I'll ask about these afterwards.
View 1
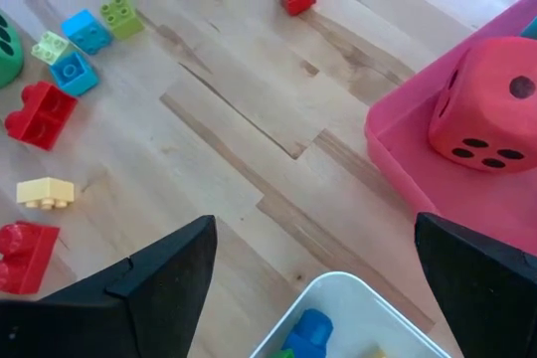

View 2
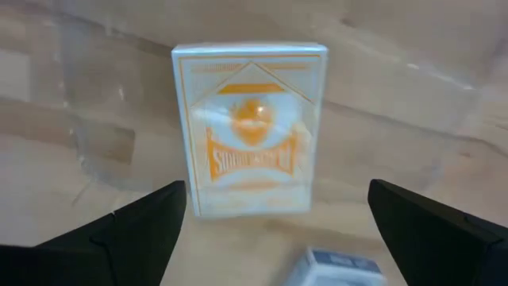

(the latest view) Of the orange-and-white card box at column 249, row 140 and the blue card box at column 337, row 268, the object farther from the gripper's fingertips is the blue card box.
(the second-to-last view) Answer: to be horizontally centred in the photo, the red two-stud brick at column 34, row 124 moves right.
